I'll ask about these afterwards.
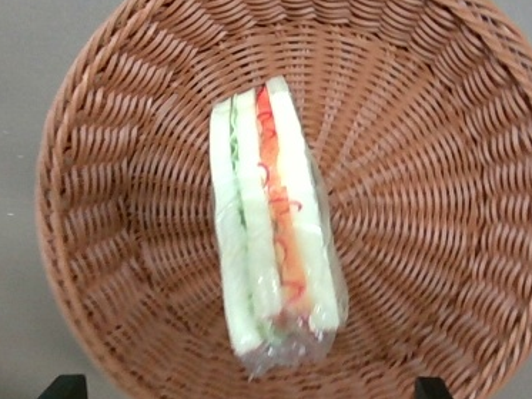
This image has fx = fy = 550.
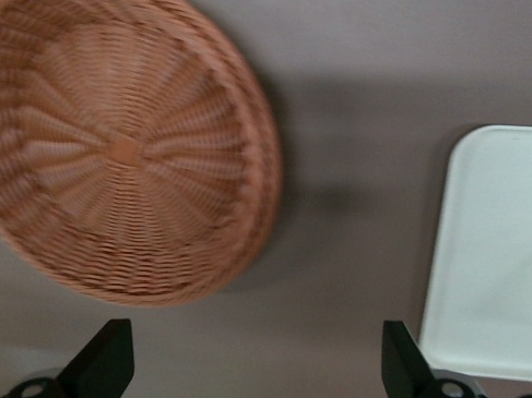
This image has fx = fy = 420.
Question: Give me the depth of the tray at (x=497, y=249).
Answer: Roughly 380mm.

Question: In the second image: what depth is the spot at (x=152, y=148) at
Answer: Approximately 392mm.

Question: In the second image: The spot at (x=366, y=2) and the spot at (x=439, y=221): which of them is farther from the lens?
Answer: The spot at (x=439, y=221) is further away.

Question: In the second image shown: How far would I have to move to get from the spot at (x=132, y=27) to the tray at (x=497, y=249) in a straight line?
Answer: ~376mm

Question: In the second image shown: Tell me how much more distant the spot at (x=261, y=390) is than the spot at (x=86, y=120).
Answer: 110mm.

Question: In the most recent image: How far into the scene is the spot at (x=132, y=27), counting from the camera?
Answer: The spot at (x=132, y=27) sits about 351mm away.

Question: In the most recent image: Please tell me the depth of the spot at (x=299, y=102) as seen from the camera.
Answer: About 362mm from the camera.

